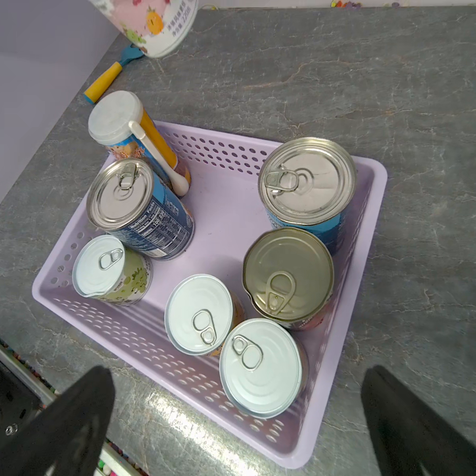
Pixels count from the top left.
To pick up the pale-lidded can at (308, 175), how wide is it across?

Best guess: 8.1 centimeters.

